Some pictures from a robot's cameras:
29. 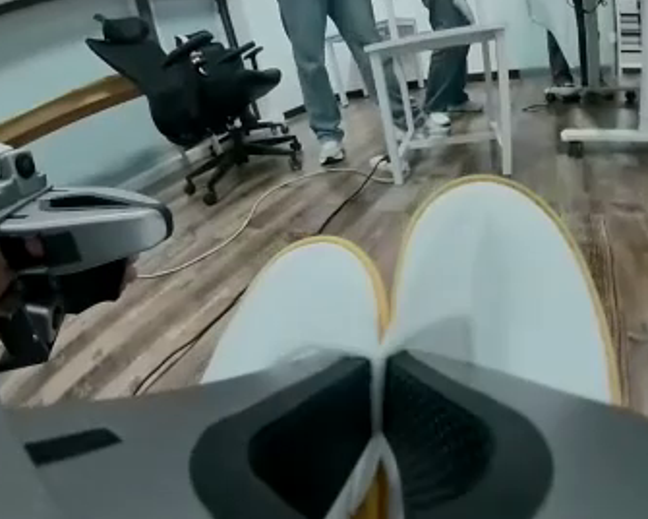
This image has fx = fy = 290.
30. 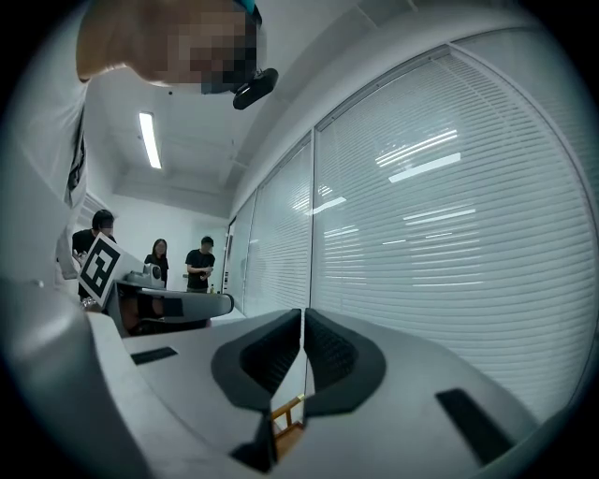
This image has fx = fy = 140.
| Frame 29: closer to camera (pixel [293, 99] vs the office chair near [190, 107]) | office chair near [190, 107] |
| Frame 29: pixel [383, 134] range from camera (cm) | 140.8 |
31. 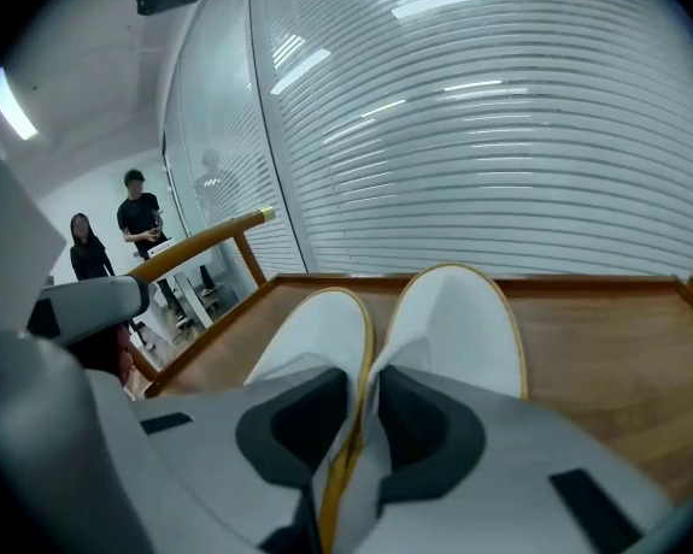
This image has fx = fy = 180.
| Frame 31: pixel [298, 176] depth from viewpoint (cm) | 45.4 |
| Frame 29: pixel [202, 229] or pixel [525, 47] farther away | pixel [525, 47] |
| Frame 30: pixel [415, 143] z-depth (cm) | 38.5 |
